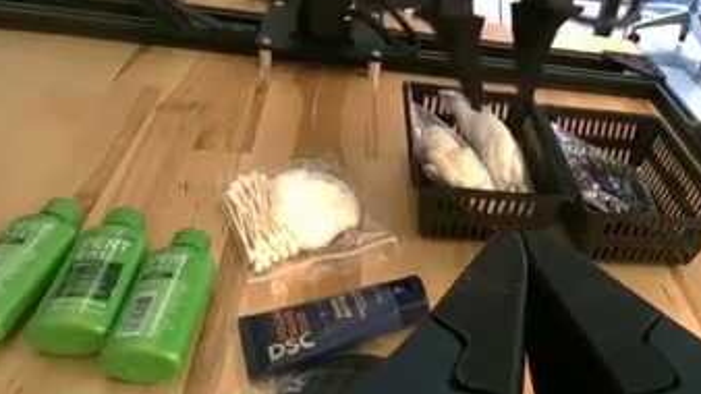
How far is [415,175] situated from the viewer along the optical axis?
437mm

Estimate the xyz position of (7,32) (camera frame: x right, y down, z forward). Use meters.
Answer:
(-0.314, -0.155, 0.676)

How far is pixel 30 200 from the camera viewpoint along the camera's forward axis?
476mm

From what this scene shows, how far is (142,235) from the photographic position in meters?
0.424

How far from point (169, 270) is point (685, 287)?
1.105ft

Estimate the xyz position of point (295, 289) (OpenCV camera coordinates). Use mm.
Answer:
(-31, 55, 425)

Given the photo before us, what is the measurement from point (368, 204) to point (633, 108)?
0.351 metres

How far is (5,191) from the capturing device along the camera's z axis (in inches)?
18.88

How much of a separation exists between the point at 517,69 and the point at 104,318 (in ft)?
0.978

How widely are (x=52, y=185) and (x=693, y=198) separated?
1.488ft

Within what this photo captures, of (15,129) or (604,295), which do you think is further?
(15,129)

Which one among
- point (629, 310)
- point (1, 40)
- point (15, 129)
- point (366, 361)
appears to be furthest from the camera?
point (1, 40)

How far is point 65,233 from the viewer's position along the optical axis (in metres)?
0.420

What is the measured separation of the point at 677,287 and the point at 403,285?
0.205m

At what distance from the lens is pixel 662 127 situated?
0.534 metres

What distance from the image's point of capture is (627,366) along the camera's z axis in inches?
2.40

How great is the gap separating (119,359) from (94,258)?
0.069m

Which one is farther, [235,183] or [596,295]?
[235,183]

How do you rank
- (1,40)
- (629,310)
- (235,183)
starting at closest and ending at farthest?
(629,310), (235,183), (1,40)

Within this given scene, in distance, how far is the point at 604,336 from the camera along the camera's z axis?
0.067m

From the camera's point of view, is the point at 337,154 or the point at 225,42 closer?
the point at 337,154

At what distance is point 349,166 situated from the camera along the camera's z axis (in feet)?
1.777

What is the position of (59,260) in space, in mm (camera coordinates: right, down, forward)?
(-158, 34, 409)
